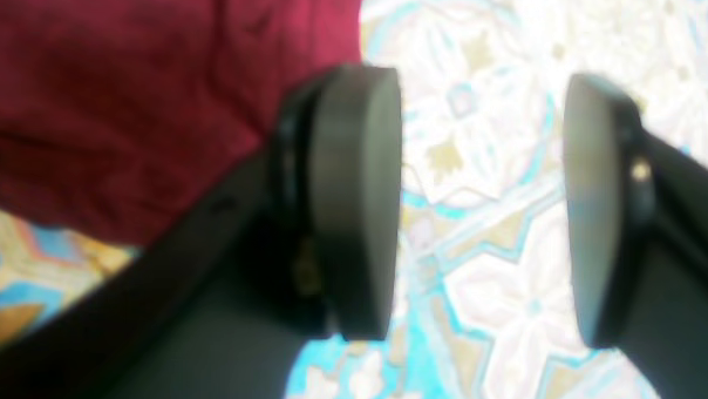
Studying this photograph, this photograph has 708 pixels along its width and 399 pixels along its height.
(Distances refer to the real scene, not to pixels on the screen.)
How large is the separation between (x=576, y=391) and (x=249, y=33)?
0.632ft

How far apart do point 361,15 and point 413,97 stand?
3.5 cm

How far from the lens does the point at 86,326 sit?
0.070 metres

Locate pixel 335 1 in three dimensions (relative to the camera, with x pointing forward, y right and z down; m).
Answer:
(0.221, -0.005, -0.068)

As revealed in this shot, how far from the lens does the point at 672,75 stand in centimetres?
28.3

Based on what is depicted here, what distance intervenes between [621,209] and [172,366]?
5.6 centimetres

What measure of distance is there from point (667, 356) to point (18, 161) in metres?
0.175

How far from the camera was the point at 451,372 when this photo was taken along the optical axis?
0.244 m

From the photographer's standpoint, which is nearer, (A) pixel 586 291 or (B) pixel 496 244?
(A) pixel 586 291

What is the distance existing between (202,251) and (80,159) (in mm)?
131

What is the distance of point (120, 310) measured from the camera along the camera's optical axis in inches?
2.83

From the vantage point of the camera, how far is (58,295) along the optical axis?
0.199 meters

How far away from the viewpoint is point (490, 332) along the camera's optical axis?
250 mm

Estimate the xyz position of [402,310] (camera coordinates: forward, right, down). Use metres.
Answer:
(0.236, 0.019, 0.040)

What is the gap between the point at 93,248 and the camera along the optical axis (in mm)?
202

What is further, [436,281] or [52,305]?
[436,281]

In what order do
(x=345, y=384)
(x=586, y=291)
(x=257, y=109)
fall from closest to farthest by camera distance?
(x=586, y=291), (x=257, y=109), (x=345, y=384)

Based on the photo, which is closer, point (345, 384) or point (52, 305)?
point (52, 305)

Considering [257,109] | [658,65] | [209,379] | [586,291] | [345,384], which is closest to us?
[209,379]

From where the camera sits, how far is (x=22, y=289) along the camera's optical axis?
0.196m

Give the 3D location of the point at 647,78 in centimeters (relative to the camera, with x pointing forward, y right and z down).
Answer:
(27.8, 13.7, -5.6)

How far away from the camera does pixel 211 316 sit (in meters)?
0.076

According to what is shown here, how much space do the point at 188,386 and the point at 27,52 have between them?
147 mm
